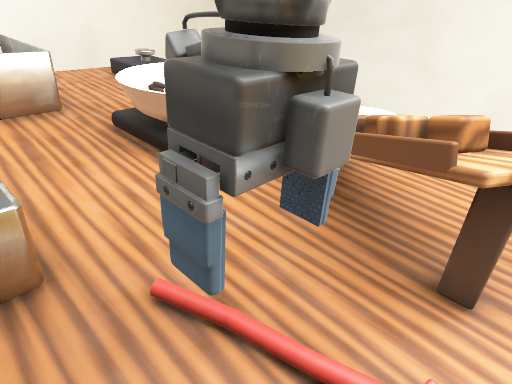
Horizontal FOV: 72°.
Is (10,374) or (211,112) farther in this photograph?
(10,374)

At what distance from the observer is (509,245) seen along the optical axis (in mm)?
437

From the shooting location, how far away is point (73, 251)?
1.252 feet

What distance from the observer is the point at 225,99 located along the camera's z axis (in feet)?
0.47

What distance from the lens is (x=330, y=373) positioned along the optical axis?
0.837 feet

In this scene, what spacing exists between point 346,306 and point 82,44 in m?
2.21

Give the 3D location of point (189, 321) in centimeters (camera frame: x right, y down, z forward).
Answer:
(-5.9, 11.4, 30.8)

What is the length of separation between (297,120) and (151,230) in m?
0.31

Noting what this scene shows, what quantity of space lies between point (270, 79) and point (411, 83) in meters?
2.17

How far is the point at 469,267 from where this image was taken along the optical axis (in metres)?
0.32

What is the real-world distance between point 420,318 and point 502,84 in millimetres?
1886

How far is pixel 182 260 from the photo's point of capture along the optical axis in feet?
0.64

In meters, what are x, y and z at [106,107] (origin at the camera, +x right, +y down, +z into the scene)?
(-0.366, -0.207, 0.857)

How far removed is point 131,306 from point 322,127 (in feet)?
0.84

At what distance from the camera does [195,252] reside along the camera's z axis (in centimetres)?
17.8

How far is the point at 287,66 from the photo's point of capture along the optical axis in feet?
0.49

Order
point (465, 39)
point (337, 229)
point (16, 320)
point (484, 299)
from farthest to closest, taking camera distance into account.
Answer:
point (465, 39), point (337, 229), point (484, 299), point (16, 320)

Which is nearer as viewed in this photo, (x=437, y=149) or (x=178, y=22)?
(x=437, y=149)

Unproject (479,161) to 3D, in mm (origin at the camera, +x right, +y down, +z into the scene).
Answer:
(187, -25, 293)

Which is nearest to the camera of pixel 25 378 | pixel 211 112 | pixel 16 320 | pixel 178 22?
pixel 211 112

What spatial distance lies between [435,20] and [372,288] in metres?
1.98

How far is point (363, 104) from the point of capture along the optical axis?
89.55 inches
